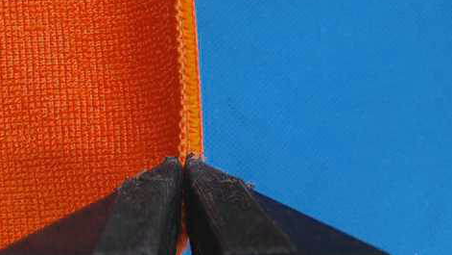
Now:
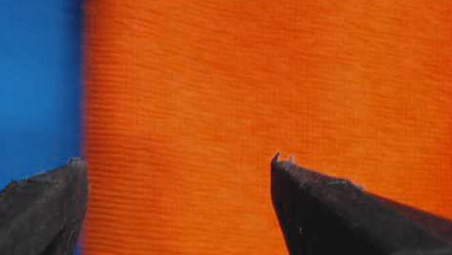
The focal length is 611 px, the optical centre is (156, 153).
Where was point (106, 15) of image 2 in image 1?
out of view
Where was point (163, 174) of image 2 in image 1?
out of view
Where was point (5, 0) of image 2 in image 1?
out of view
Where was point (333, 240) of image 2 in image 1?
on the gripper
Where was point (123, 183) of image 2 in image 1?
out of view
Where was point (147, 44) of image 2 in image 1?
out of view
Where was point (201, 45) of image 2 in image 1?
out of view
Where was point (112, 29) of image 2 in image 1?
out of view
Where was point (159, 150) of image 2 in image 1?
out of view
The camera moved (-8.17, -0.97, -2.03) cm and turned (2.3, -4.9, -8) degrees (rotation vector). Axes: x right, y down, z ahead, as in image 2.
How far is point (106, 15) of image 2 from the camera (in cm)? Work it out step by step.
Match in image 1: out of view, so can't triangulate
Estimated depth ≈ 20.2 cm
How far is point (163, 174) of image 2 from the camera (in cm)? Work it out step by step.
Match in image 1: out of view, so can't triangulate
Estimated depth ≈ 20.2 cm
